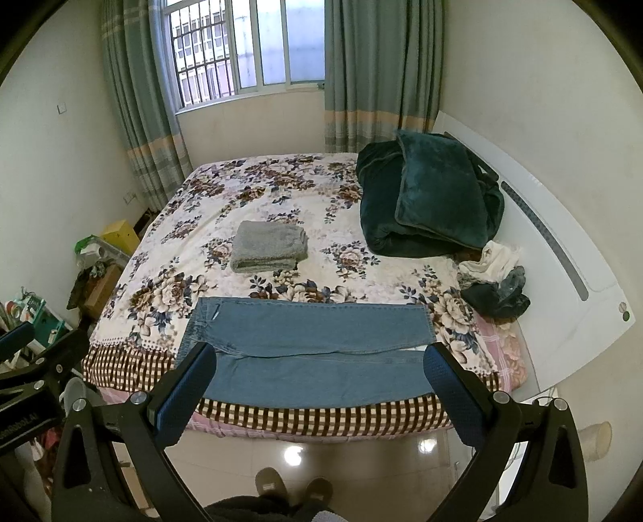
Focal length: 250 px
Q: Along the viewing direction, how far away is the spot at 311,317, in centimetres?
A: 85.5 centimetres
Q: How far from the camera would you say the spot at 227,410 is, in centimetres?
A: 62.9 centimetres
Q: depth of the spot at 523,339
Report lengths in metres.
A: 0.752 metres
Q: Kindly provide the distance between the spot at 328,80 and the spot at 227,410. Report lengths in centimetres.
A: 205.5 centimetres
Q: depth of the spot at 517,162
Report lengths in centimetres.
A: 79.8 centimetres
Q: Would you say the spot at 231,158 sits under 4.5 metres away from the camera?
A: yes
